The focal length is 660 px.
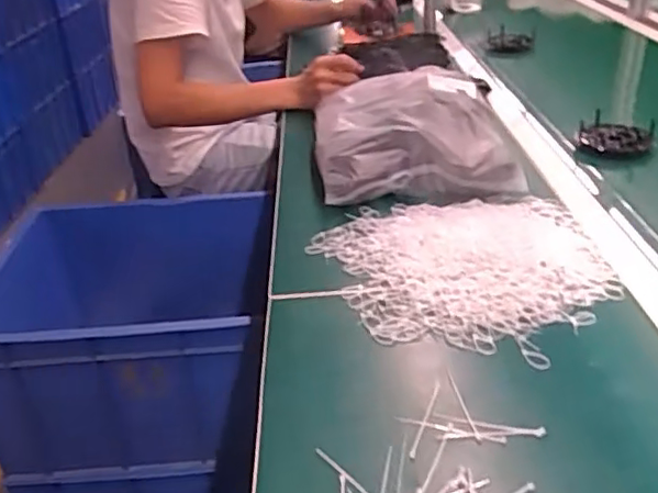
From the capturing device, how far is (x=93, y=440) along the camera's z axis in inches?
40.00

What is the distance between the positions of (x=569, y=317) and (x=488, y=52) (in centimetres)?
99.3

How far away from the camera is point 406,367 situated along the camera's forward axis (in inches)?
21.97

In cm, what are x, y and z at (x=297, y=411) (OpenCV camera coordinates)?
(-2.5, 13.0, 52.7)

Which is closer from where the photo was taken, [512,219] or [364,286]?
[364,286]

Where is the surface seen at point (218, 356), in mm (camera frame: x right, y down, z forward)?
(-157, 156, 940)

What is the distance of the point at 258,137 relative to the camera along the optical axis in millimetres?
1341

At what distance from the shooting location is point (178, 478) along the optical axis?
1.054m

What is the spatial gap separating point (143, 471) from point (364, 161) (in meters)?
0.616

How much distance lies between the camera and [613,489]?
0.444 metres

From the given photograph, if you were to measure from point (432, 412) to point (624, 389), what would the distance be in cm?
15.5

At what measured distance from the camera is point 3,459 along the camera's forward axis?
39.54 inches

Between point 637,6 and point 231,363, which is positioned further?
point 637,6

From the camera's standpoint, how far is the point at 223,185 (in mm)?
1375

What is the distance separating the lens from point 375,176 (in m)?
0.807

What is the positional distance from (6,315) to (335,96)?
72.9 centimetres

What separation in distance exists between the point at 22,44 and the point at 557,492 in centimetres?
242.9

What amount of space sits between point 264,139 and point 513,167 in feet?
2.138

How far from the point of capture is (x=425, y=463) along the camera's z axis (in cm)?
47.0

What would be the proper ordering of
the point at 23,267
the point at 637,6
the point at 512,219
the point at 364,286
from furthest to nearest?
the point at 637,6, the point at 23,267, the point at 512,219, the point at 364,286

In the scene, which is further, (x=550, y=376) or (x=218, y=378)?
(x=218, y=378)

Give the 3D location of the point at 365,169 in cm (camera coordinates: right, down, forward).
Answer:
(4.4, -9.4, 80.3)

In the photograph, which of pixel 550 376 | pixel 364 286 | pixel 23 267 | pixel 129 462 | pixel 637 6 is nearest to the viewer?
pixel 550 376
